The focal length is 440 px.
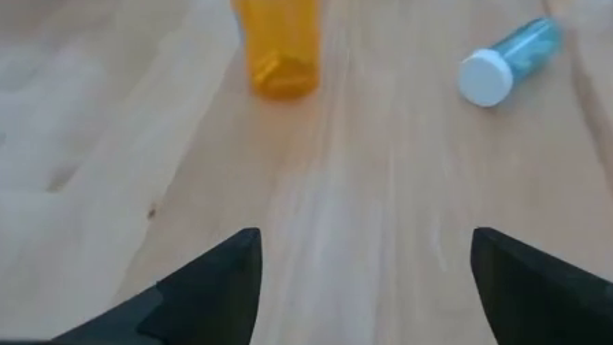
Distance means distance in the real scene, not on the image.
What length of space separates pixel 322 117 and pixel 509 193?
0.308 ft

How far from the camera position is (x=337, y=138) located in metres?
0.21

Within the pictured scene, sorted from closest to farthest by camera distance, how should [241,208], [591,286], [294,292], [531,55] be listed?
1. [591,286]
2. [294,292]
3. [241,208]
4. [531,55]

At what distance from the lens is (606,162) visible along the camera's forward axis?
0.19 metres

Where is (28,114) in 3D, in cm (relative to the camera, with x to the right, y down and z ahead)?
(-14.5, -3.0, 23.7)

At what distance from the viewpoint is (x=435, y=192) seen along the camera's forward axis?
184 millimetres

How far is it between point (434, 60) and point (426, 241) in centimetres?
12.1

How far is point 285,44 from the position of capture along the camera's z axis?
0.681ft

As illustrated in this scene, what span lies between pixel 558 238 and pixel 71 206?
19.9cm

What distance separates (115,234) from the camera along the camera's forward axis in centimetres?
18.1

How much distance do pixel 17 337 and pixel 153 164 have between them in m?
0.08

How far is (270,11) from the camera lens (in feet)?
0.63

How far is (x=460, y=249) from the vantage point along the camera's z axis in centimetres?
16.4

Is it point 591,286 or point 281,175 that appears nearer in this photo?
point 591,286

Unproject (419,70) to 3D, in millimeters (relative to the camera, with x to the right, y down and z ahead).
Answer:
(62, -56, 241)

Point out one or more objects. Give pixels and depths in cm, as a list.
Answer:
- amber bottle (274, 18): 19.5 cm

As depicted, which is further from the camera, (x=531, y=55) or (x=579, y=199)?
(x=531, y=55)

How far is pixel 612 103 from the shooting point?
21.3 cm
